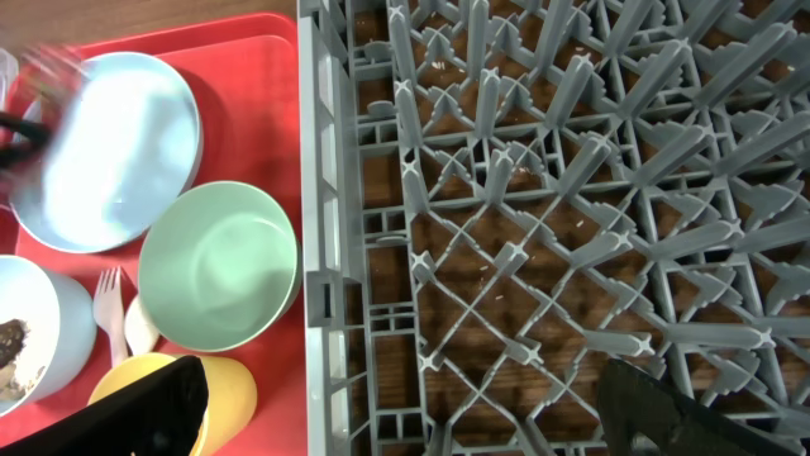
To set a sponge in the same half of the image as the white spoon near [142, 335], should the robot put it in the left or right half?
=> left
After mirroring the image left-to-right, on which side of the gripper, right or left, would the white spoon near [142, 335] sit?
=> right
